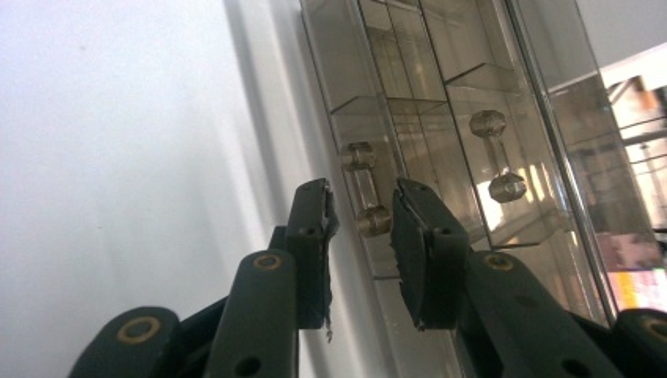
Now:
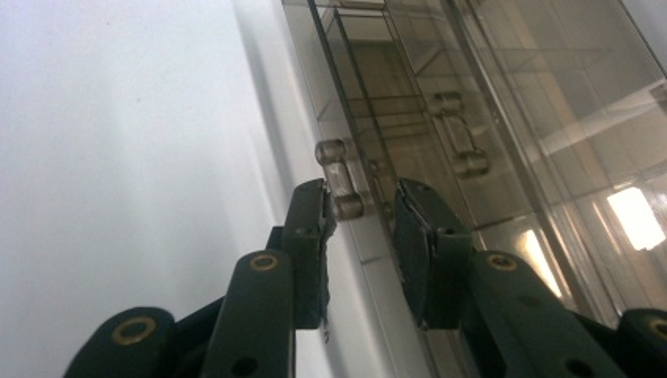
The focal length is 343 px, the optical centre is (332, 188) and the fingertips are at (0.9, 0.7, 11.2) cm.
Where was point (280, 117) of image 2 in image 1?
[265, 97]
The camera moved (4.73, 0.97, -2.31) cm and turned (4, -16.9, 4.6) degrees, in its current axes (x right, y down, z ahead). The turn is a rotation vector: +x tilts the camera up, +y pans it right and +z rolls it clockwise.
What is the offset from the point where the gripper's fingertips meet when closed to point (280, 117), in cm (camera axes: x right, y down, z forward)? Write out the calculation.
Match in image 1: (265, 97)
Lens distortion: small
With the camera's turn undone = (265, 97) rotated by (-4, 16.9, -4.6) degrees = (361, 125)
Disparity in x = 361 - 280 = 81 px
Pixels from centre = 361 - 332 = 29 px
Depth = (focal length × move right - pixels from centre × move ahead) / disparity = (343 × 4.73 - 29 × (-2.31)) / 81 = (1622.39 - (-66.99)) / 81 = 1689.38 / 81 = 20.9 cm
Right of the camera = (x - centre x) × depth / focal length = (280 - 332) × 20.9 / 343 = -3.2 cm
Down from the camera = (y - centre y) × depth / focal length = (117 - 188) × 20.9 / 343 = -4.3 cm
From the fingertips = (right, down, depth) - fingertips = (-3.2, -4.3, 20.9) - (0.9, 0.7, 11.2) = (-4.1, -5.0, 9.7) cm
Between the fingers? no
